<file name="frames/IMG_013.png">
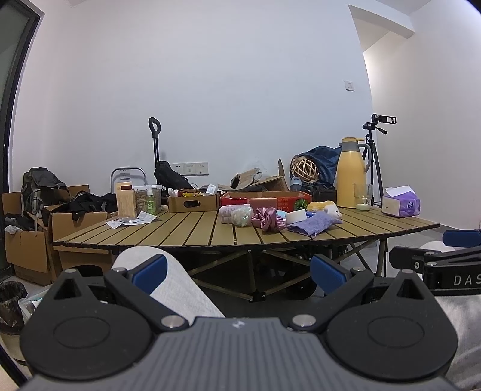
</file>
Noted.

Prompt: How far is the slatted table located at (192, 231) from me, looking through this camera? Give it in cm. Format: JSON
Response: {"estimate_cm": 61.0}

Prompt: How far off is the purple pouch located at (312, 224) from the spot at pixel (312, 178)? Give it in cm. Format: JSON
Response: {"estimate_cm": 90.5}

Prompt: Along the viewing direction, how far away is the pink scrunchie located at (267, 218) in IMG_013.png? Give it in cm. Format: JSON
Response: {"estimate_cm": 55.0}

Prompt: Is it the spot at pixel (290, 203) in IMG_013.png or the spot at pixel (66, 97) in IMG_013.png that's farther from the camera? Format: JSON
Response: {"estimate": "spot at pixel (66, 97) in IMG_013.png"}

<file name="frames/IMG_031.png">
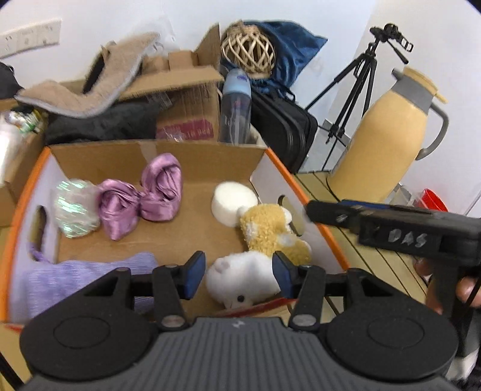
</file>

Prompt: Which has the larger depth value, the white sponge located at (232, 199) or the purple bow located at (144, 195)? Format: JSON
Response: {"estimate": "white sponge"}

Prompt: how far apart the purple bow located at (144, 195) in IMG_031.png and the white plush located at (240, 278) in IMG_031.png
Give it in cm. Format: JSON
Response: {"estimate_cm": 14.5}

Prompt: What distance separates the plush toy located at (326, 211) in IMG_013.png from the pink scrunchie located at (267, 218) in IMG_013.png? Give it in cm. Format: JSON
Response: {"estimate_cm": 20.5}

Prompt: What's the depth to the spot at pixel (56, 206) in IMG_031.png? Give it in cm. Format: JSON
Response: {"estimate_cm": 18.0}

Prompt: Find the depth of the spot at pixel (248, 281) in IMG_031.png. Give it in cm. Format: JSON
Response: {"estimate_cm": 19.0}

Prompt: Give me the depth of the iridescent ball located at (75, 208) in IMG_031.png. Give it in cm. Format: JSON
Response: {"estimate_cm": 18.8}

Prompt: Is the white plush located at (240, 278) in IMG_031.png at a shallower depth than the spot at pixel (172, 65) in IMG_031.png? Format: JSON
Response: {"estimate": true}

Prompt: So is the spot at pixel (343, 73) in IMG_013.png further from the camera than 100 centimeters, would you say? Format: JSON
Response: {"estimate": true}

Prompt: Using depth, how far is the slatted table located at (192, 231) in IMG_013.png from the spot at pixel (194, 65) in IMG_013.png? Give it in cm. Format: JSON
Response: {"estimate_cm": 137.1}

